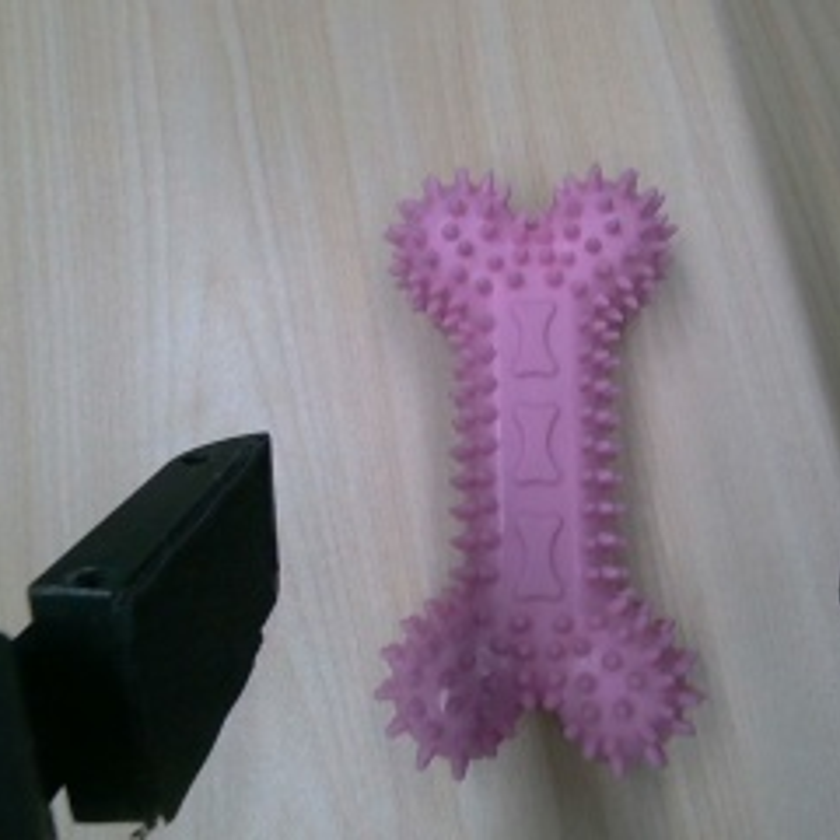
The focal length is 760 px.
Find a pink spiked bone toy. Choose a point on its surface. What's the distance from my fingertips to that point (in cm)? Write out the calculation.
Where the fingertips would meet: pixel (545, 464), depth ≈ 11.2 cm
Pink spiked bone toy: pixel (540, 635), depth ≈ 13.5 cm
Forward = object depth − fingertip depth = 13.5 − 11.2 = 2.3 cm
Right of the fingertips ≈ 0.1 cm
Down from the fingertips ≈ 3.2 cm
Distance = √(forward² + right² + down²) = √(2.3² + 0.1² + 3.2²) = 3.9 cm
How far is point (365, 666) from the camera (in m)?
0.162
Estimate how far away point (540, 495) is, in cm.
14.1
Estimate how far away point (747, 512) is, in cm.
16.5
